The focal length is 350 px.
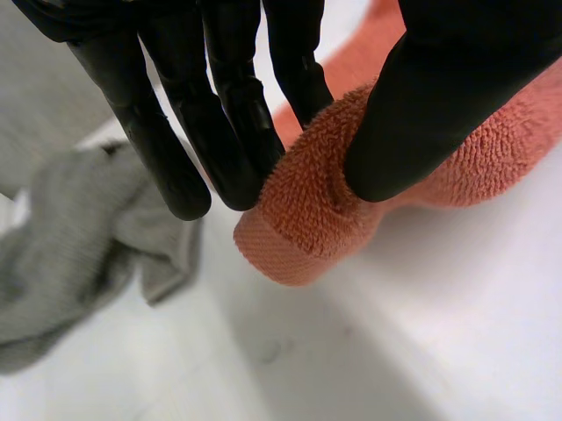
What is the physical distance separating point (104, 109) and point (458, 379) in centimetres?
67.3

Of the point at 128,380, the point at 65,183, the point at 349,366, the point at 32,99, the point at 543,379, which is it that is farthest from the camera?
the point at 32,99

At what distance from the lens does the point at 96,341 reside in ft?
0.998

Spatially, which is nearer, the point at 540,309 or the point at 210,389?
the point at 540,309

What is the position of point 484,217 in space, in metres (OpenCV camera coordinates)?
(0.119, 0.002, 0.201)

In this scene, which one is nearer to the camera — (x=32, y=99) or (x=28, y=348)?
(x=28, y=348)

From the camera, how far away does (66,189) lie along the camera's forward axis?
36.9 centimetres

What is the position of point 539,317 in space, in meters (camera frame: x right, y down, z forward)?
(0.126, 0.051, 0.167)

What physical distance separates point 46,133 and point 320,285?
0.603m

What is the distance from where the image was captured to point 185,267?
0.940 ft

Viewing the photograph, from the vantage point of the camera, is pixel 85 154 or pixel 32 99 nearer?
pixel 85 154

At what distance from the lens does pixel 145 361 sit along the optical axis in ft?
0.883

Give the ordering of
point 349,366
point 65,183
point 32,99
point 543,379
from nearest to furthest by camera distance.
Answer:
point 543,379 → point 349,366 → point 65,183 → point 32,99

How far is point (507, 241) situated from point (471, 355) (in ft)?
0.217

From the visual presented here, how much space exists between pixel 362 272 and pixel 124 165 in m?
0.267

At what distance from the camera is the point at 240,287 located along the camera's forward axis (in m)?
0.263

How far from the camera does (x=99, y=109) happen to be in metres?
0.622

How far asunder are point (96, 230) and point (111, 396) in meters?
0.150

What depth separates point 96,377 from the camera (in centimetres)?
28.3

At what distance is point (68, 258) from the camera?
1.105 feet

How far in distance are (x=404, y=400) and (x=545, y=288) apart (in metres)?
0.091

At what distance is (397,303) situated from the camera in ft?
0.658

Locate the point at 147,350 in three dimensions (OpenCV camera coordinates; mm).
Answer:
(-107, 109, 273)
